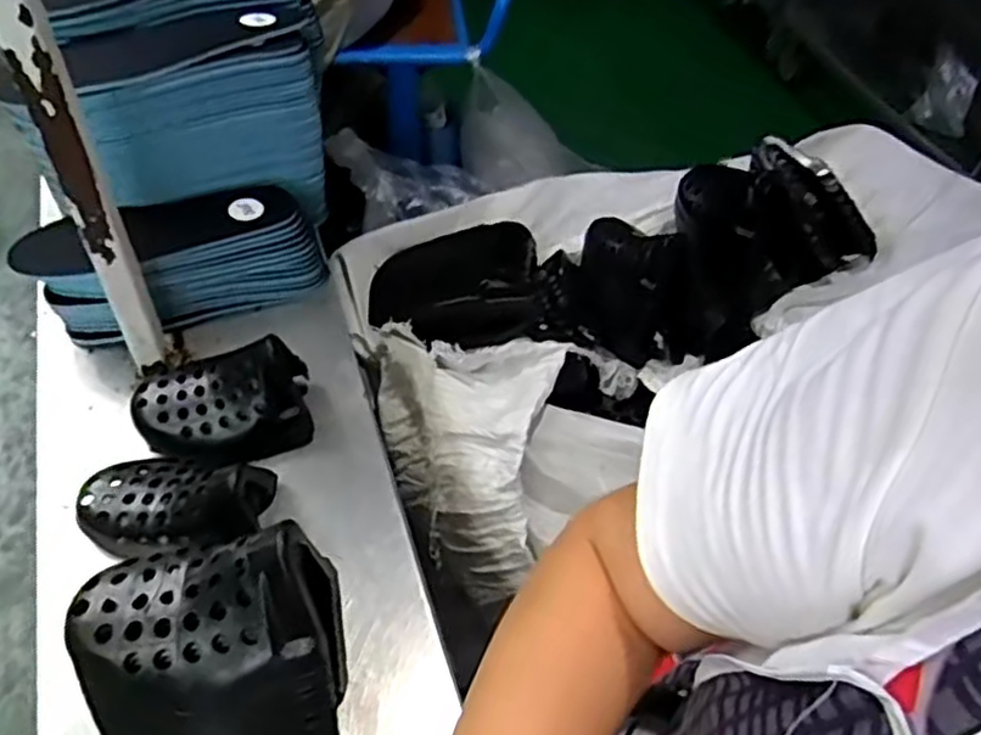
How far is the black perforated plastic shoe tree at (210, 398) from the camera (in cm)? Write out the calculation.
Edge pixels: (135, 427), (308, 370)
Real span ≈ 12.9 cm
Span in the image = √((308 − 135)² + (427 − 370)²) = 182 px
Focal length ≈ 810 px
Depth = focal length × real span / span in the image = 810 × 12.9 / 182 = 57.4 cm
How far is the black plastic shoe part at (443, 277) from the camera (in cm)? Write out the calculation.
Edge pixels: (370, 288), (536, 288)
Real span ≈ 17.0 cm
Span in the image = 536 − 370 = 166 px
Depth = focal length × real span / span in the image = 810 × 17.0 / 166 = 83.0 cm
